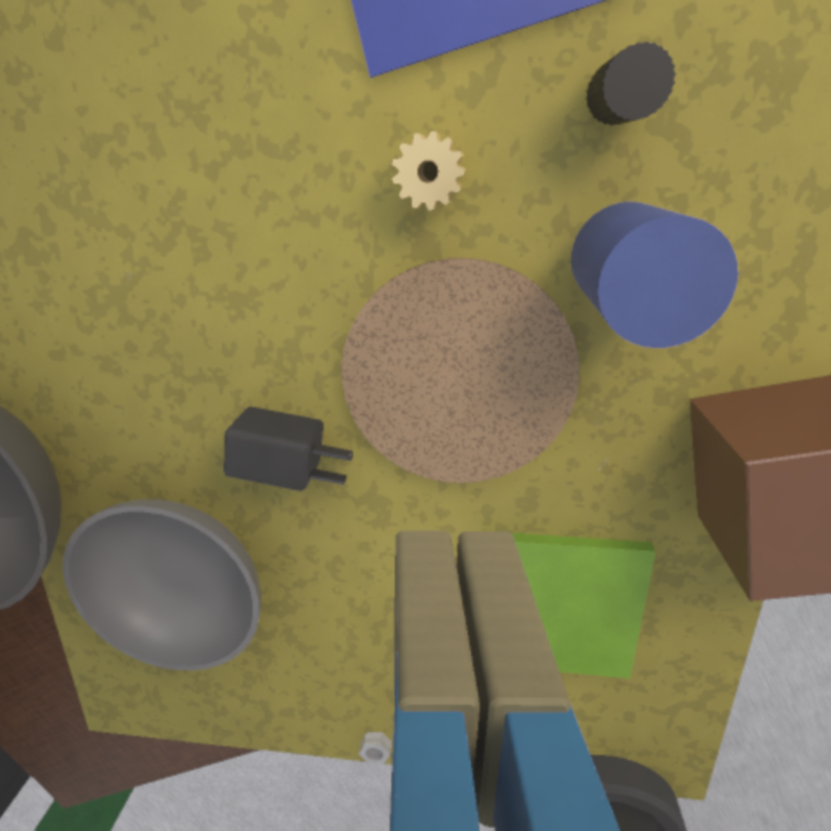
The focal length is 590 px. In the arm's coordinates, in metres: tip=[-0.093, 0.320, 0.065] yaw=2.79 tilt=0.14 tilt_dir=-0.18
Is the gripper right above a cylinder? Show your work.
Cylinder: at (655, 272)
Where the gripper would land: (468, 322)
Offset right in the picture ≈ 0.053 m
Offset up in the picture ≈ 0.032 m
Picture right, in the arm's axes = (cos(yaw), sin(yaw)) = (cos(2.79), sin(2.79)) = (-0.939, 0.344)
Picture up, in the arm's axes = (-sin(yaw), cos(yaw)) = (-0.344, -0.939)
Move = offset right × picture right + offset up × picture up = 0.053 × (-0.939, 0.344) + 0.032 × (-0.344, -0.939) = (-0.061, -0.012) m
Target = tip + move = (-0.093, 0.320) + (-0.061, -0.012) = (-0.154, 0.308) m
Length of the move = √((-0.061)² + (-0.012)²) = 0.062 m
Lined up (within 0.02 m)? 0.062 ≥ 0.02, so no
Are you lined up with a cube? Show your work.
Cube: at (819, 487)
Where the gripper would land: (468, 322)
Offset right in the picture ≈ 0.118 m
Offset up in the picture ≈ -0.034 m
Picture right, in the arm's axes = (cos(yaw), sin(yaw)) = (cos(2.79), sin(2.79)) = (-0.939, 0.344)
Picture up, in the arm's axes = (-sin(yaw), cos(yaw)) = (-0.344, -0.939)
Move = offset right × picture right + offset up × picture up = 0.118 × (-0.939, 0.344) + (-0.034) × (-0.344, -0.939) = (-0.099, 0.073) m
Target = tip + move = (-0.093, 0.320) + (-0.099, 0.073) = (-0.192, 0.393) m
Length of the move = √((-0.099)² + 0.073²) = 0.123 m
Lined up (within 0.02 m)? 0.123 ≥ 0.02, so no
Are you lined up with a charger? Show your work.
Charger: at (279, 449)
Where the gripper would land: (468, 322)
Offset right in the picture ≈ -0.075 m
Offset up in the picture ≈ -0.051 m
Picture right, in the arm's axes = (cos(yaw), sin(yaw)) = (cos(2.79), sin(2.79)) = (-0.939, 0.344)
Picture up, in the arm's axes = (-sin(yaw), cos(yaw)) = (-0.344, -0.939)
Move = offset right × picture right + offset up × picture up = -0.075 × (-0.939, 0.344) + (-0.051) × (-0.344, -0.939) = (0.088, 0.022) m
Target = tip + move = (-0.093, 0.320) + (0.088, 0.022) = (-0.005, 0.342) m
Length of the move = √(0.088² + 0.022²) = 0.091 m
Lined up (within 0.02 m)? 0.091 ≥ 0.02, so no
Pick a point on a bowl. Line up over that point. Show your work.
Bowl: at (163, 584)
Where the gripper would land: (468, 322)
Offset right in the picture ≈ -0.155 m
Offset up in the picture ≈ -0.153 m
Picture right, in the arm's axes = (cos(yaw), sin(yaw)) = (cos(2.79), sin(2.79)) = (-0.939, 0.344)
Picture up, in the arm's axes = (-sin(yaw), cos(yaw)) = (-0.344, -0.939)
Move = offset right × picture right + offset up × picture up = -0.155 × (-0.939, 0.344) + (-0.153) × (-0.344, -0.939) = (0.198, 0.090) m
Target = tip + move = (-0.093, 0.320) + (0.198, 0.090) = (0.105, 0.410) m
Length of the move = √(0.198² + 0.090²) = 0.217 m
Lined up to begin with (within 0.02 m)? 0.217 ≥ 0.02, so no
